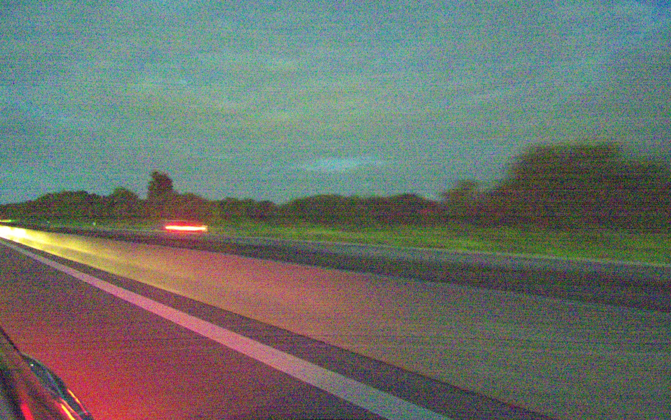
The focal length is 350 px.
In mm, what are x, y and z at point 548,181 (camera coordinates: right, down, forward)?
(14451, -1762, 23112)

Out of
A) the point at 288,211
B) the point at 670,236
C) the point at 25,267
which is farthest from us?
the point at 288,211

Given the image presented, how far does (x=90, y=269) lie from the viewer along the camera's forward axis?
32.6ft

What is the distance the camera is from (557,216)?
74.3 feet

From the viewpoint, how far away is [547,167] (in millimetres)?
22795

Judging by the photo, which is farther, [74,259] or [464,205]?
[464,205]

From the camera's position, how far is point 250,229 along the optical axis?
43.3 m

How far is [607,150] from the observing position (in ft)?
70.3

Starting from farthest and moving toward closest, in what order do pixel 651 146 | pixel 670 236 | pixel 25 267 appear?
pixel 651 146
pixel 670 236
pixel 25 267

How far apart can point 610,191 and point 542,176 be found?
373 cm

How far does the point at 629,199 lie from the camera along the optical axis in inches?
804

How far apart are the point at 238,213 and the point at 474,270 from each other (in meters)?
43.8

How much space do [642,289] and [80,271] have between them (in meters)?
12.2

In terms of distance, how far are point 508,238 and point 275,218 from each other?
26214 mm

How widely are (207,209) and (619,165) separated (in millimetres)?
47803

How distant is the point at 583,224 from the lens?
71.3 ft

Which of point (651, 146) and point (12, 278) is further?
point (651, 146)

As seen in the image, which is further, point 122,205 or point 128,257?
point 122,205

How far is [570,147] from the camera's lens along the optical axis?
22.6 meters

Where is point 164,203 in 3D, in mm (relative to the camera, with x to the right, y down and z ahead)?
(-30562, -951, 64256)

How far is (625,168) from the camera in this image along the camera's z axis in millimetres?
20503

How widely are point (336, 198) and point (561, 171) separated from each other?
2028cm

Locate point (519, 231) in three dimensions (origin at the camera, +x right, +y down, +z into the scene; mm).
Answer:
(13122, 1547, 24131)
